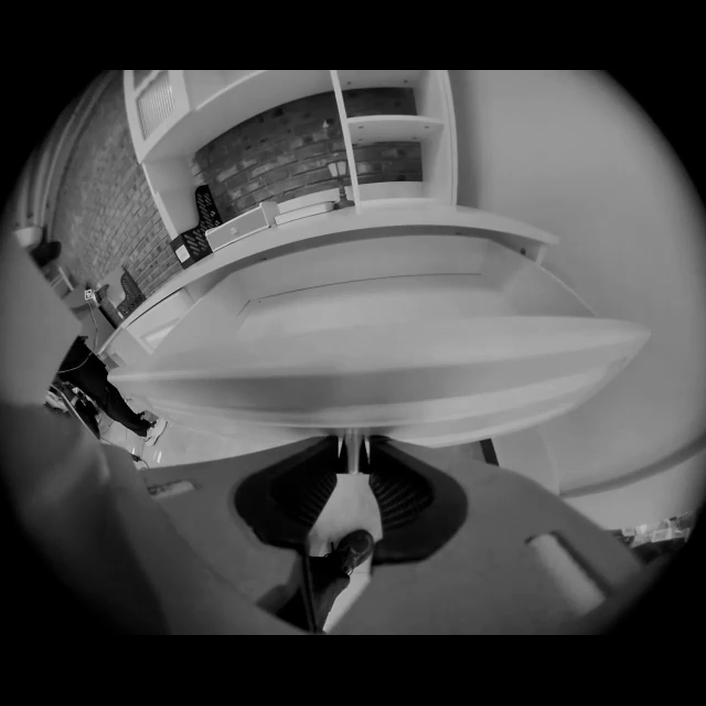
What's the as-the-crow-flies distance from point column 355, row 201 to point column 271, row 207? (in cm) 28.9
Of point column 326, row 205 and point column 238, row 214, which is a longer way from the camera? point column 238, row 214
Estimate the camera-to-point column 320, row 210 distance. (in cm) 37.0
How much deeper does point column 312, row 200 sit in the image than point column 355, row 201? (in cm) 13.3
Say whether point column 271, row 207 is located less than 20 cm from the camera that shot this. No.
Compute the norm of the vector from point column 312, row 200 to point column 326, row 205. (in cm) 26.7
